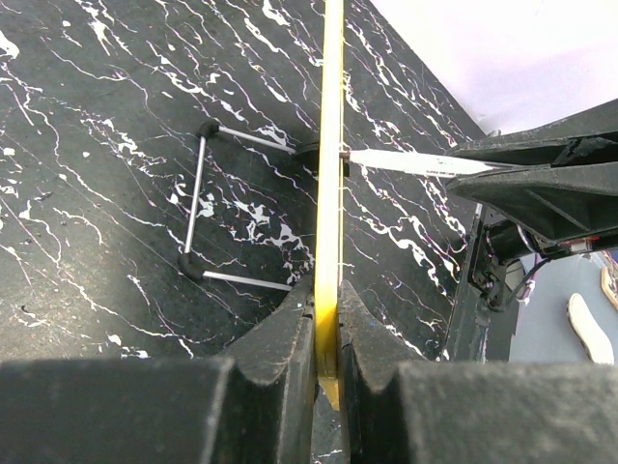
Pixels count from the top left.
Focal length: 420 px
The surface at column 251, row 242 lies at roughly 393 mm from the camera.
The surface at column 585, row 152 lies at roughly 193 mm from the camera.
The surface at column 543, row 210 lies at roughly 220 mm from the camera.
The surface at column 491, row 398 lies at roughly 31 mm from the camera.
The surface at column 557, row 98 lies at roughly 711 mm from the camera.
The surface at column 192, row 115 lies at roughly 405 mm from the camera.
